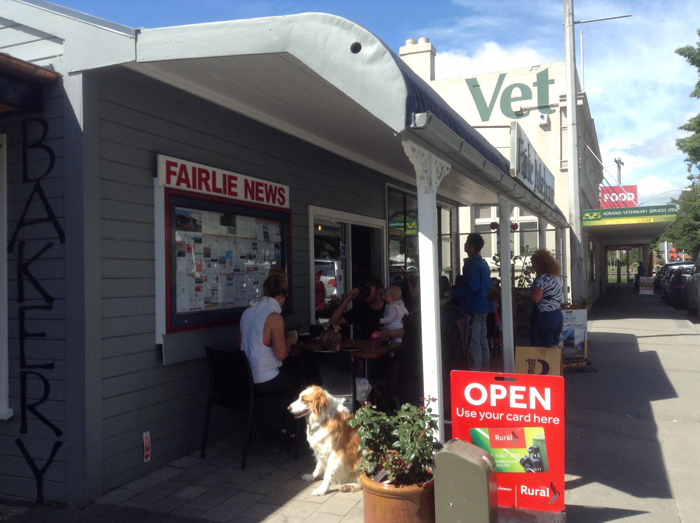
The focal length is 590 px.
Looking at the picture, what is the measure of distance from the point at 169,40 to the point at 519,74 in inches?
686

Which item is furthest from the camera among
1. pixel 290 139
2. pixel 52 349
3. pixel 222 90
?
pixel 290 139

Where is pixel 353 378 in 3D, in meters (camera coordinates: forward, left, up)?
(4.78, -0.03, -0.95)

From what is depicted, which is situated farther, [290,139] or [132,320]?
[290,139]

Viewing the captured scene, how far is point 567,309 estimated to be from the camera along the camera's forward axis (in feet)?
29.1

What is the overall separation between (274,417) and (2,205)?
3.24m

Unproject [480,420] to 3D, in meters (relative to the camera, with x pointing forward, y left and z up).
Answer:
(3.69, -0.82, -1.00)

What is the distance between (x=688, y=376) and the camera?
8.52m

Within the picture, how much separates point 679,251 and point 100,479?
5494 cm

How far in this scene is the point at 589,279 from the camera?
23.1 meters

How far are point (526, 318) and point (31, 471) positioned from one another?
37.1 ft

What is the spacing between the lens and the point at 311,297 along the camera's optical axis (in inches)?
265

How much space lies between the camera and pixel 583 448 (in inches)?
204

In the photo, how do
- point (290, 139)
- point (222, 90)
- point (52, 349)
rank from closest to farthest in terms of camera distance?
point (52, 349) → point (222, 90) → point (290, 139)

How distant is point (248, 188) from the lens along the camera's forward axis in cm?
554

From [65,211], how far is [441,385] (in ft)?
9.05

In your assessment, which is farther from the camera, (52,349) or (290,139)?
(290,139)

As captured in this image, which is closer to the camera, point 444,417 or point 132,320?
point 132,320

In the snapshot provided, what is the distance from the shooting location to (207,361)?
5070mm

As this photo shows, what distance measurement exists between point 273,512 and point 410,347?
66.1 inches

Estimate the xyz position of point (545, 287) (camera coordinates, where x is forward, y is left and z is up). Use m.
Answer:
(6.87, -2.29, -0.30)

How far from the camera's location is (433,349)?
387 centimetres

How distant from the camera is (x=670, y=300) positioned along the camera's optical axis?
22562mm
